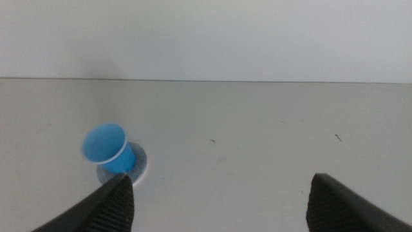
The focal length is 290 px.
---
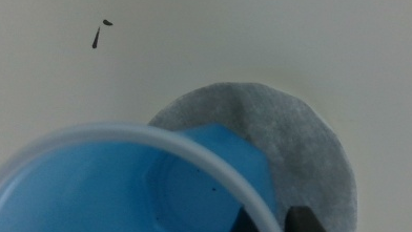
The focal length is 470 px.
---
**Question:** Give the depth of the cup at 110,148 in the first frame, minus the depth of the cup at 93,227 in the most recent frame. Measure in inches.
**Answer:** 12.7 in

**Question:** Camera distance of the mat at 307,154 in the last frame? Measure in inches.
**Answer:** 5.8 in

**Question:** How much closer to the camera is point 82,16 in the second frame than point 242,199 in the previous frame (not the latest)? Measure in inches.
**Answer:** 11.3 in

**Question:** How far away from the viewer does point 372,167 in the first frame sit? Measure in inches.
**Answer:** 18.3 in

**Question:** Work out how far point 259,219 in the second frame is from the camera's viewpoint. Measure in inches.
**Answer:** 4.2 in

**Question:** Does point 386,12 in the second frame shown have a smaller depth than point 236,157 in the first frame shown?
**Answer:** yes

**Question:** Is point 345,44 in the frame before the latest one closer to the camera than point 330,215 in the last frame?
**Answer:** no

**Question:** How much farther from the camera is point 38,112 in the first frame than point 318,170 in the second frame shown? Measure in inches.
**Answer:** 17.5 in

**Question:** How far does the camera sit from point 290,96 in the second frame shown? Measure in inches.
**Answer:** 6.0 in

